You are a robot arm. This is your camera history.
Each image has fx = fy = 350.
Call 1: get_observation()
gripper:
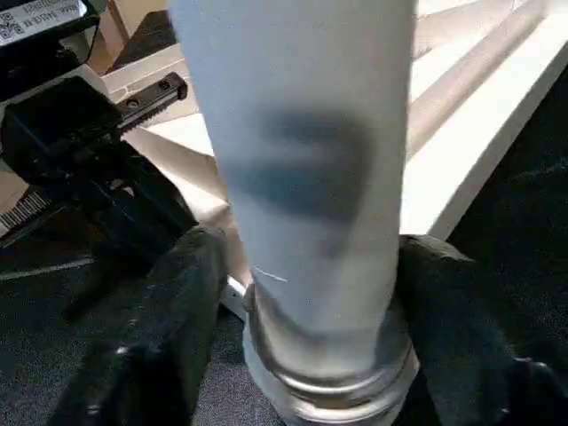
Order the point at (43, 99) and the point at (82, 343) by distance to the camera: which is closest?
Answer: The point at (43, 99).
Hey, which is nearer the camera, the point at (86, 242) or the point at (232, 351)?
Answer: The point at (232, 351).
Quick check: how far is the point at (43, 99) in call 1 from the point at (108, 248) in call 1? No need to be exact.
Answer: 5 inches.
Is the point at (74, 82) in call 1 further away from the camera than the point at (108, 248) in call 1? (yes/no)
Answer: No.
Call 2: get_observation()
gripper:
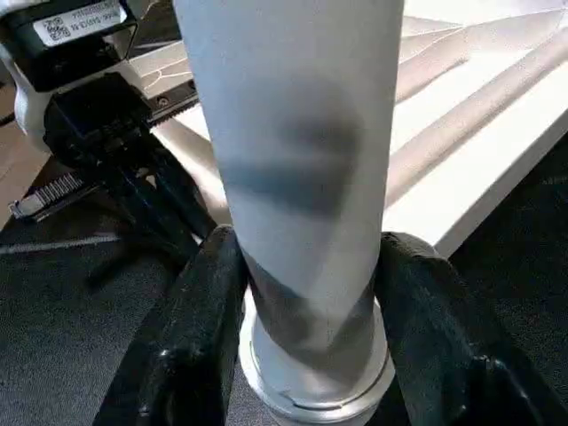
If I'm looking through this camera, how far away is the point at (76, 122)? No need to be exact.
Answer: 7 inches.
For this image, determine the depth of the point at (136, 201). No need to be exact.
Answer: 8 inches.
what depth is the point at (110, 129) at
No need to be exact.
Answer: 7 inches.
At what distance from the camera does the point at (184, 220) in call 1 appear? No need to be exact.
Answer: 7 inches.
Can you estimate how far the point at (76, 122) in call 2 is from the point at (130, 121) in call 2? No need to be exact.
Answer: 1 inch.
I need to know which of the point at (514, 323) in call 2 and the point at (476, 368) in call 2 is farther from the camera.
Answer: The point at (514, 323) in call 2.
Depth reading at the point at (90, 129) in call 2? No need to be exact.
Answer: 7 inches.
